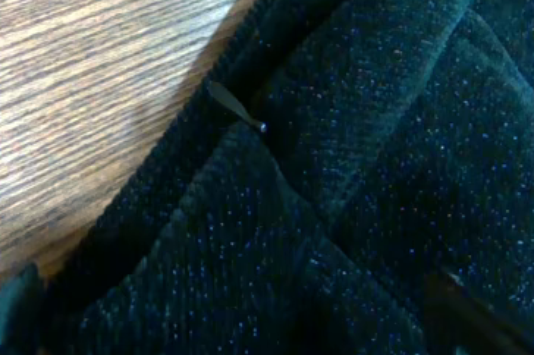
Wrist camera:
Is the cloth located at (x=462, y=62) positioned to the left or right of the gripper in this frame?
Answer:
Right for the cloth located at (x=462, y=62).
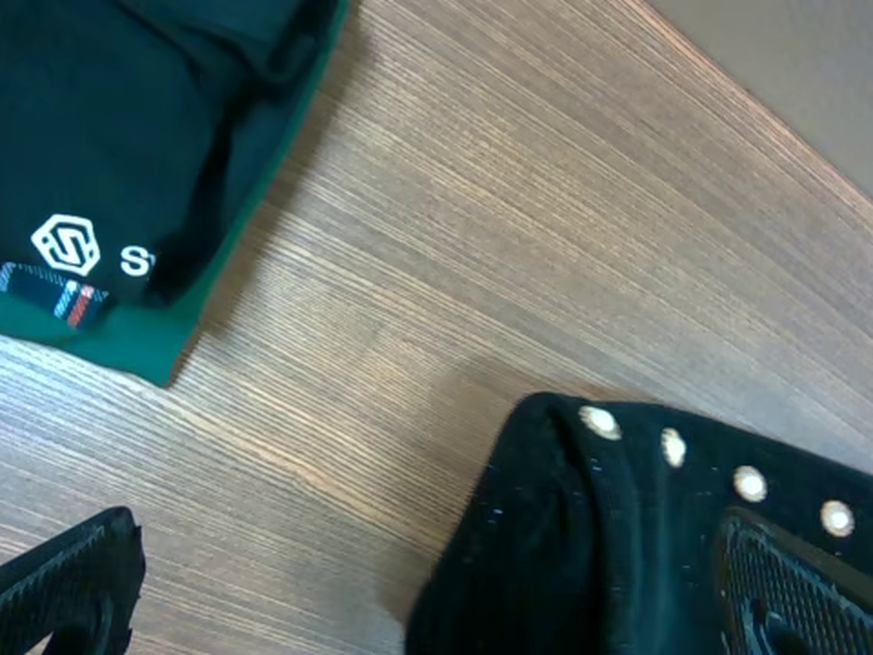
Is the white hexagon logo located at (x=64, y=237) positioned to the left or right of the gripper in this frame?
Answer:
Left for the white hexagon logo located at (x=64, y=237).
